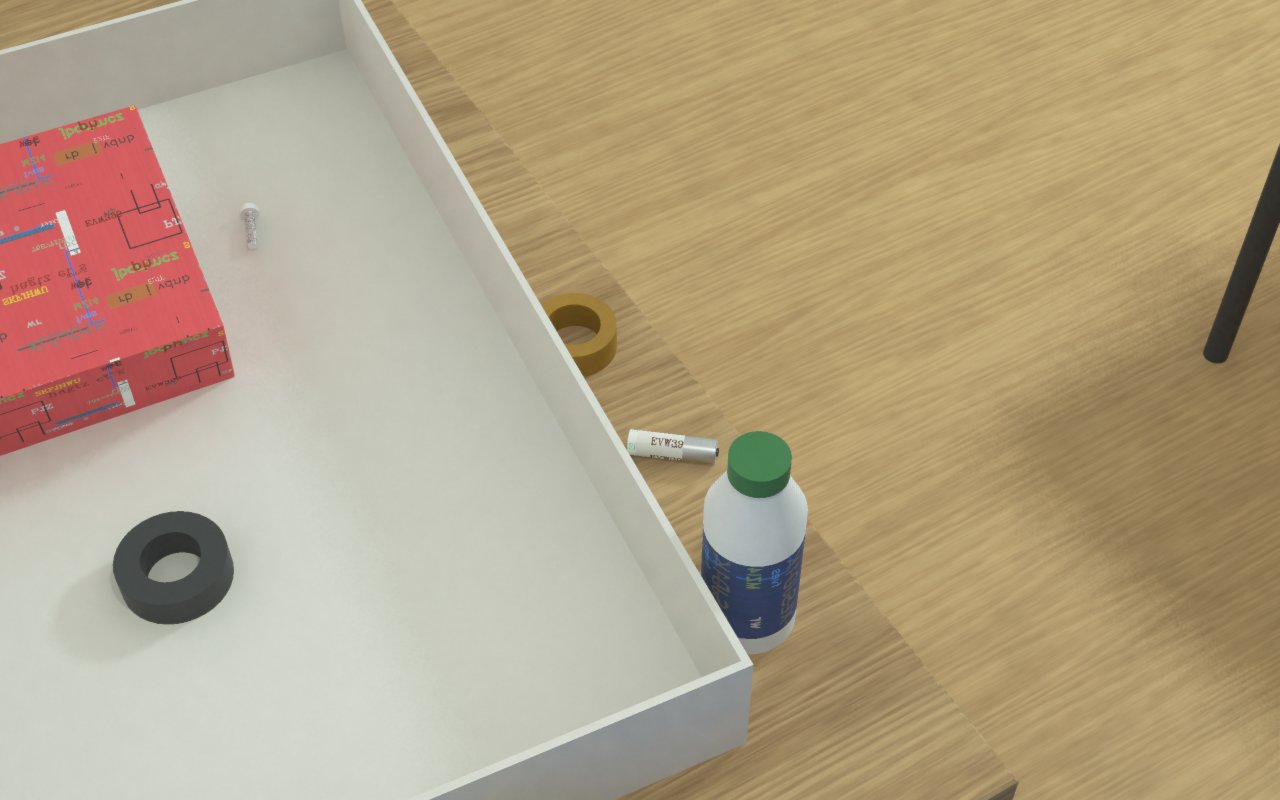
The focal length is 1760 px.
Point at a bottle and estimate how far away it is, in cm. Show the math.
Location: (755, 541)
Opposite edges: (702, 538), (803, 546)
Size in pixels = √((803 − 702)² + (546 − 538)²) = 101 px
Real size ≈ 4.9 cm
Depth = focal length × real size / size in pixels = 1760 × 4.9 / 101 = 85.4 cm
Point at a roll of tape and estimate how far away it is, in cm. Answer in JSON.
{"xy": [591, 319], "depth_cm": 105.1}
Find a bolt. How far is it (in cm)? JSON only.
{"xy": [250, 217], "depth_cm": 110.5}
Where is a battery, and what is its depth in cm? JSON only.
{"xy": [672, 447], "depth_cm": 98.5}
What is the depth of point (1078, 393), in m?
1.99
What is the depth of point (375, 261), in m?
1.09
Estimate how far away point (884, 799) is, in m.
0.86
